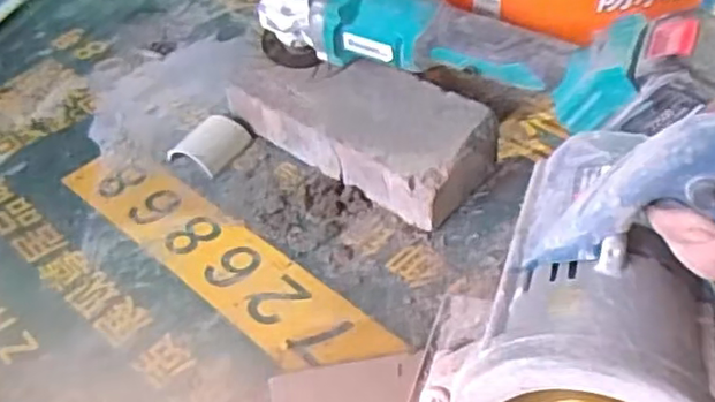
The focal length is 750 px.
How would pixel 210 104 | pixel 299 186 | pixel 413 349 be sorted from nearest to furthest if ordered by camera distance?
1. pixel 413 349
2. pixel 299 186
3. pixel 210 104

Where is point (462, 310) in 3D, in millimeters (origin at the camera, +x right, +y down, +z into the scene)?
(62, 64, 440)

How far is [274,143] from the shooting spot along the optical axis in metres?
0.641

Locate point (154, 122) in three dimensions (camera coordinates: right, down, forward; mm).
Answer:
(-182, -70, 682)

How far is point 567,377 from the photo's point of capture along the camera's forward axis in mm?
308

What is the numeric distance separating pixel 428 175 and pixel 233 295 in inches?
6.39

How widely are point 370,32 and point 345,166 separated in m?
0.103

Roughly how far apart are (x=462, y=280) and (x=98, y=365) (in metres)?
0.252

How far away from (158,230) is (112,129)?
15.1cm

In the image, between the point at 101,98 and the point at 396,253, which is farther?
the point at 101,98

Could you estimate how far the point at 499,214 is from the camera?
0.569 m

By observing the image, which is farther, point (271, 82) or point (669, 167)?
point (271, 82)

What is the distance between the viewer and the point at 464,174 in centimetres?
56.0

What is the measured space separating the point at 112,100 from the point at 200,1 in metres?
0.177

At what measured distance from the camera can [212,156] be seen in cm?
62.0

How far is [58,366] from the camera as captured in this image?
1.642ft

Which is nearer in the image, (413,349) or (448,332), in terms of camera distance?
(448,332)

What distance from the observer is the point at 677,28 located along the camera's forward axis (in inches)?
19.65

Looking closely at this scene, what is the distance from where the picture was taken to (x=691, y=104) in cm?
48.0

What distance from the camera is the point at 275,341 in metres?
0.500

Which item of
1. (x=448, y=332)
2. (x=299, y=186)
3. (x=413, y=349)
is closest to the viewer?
(x=448, y=332)

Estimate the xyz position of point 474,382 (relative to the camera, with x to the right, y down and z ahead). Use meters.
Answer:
(0.052, 0.080, 0.330)

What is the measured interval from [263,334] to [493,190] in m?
0.211
